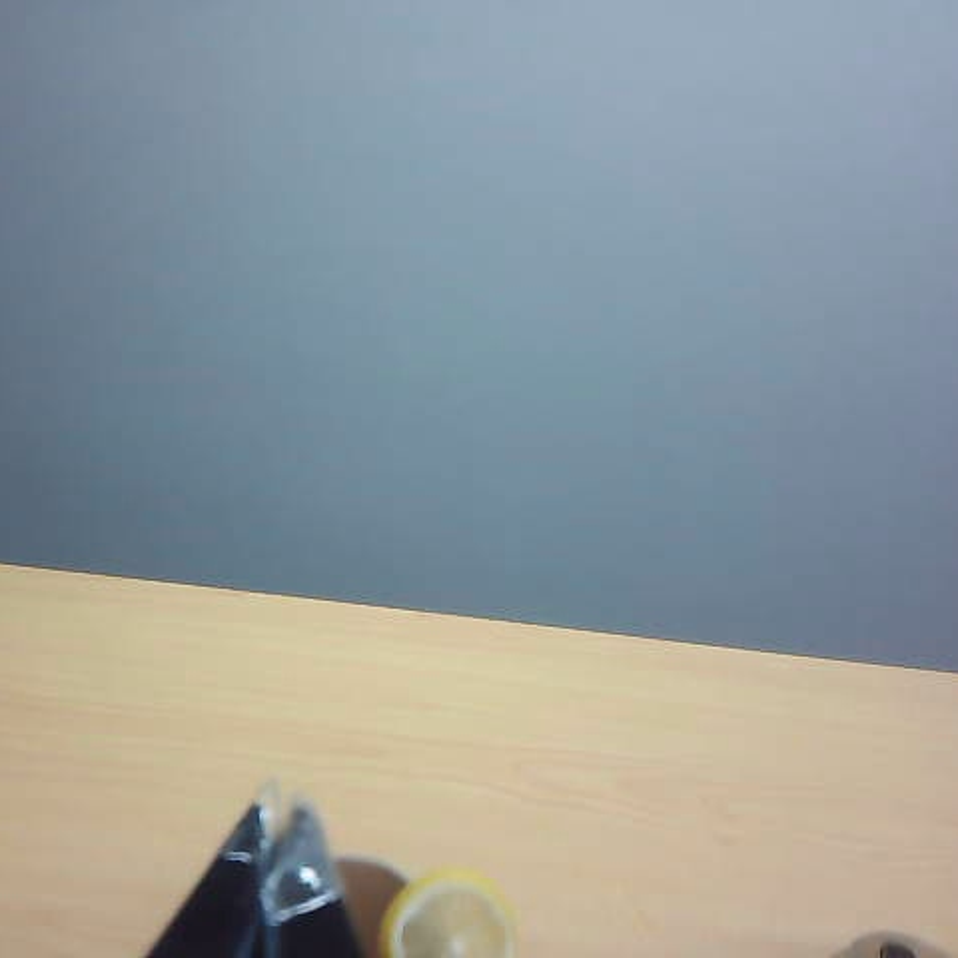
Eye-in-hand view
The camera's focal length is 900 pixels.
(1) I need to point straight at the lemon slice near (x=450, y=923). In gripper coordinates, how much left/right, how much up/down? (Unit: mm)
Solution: right 40 mm, then down 226 mm
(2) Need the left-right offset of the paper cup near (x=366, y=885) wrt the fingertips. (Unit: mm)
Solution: right 9 mm
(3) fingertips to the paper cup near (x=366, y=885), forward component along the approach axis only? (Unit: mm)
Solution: 181 mm
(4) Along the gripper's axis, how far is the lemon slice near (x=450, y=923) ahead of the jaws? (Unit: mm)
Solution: 151 mm
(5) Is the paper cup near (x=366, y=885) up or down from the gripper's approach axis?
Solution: down
